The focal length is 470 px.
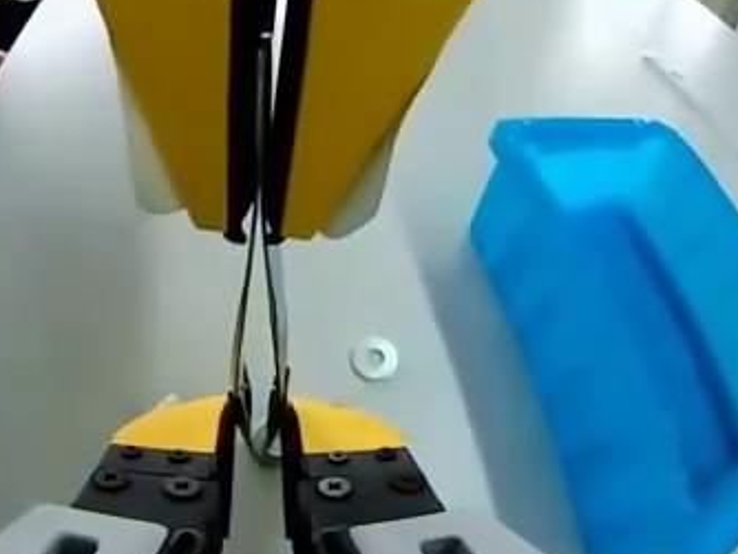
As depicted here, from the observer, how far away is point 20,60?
222mm

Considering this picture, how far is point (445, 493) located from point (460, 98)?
216 mm

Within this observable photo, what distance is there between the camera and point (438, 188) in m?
0.213

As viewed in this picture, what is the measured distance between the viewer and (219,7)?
37 mm

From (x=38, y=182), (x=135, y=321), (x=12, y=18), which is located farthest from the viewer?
(x=12, y=18)

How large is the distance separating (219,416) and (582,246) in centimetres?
10.9

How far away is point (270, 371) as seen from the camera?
149 mm

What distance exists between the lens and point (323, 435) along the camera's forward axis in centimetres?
9.4

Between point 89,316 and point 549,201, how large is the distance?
0.525 ft

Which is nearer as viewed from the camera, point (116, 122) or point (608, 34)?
point (116, 122)

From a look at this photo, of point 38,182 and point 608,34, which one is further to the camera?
point 608,34

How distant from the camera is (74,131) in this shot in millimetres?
193

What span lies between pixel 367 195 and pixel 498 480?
0.413 ft

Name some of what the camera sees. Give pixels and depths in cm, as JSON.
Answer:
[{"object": "container", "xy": [655, 316], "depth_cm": 18.9}]

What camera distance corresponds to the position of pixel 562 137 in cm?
17.2

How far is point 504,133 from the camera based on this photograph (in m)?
0.158

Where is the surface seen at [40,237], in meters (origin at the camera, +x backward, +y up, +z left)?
(-0.156, 0.012, 0.132)

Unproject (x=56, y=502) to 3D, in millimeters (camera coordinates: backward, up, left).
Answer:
(-106, -74, 87)
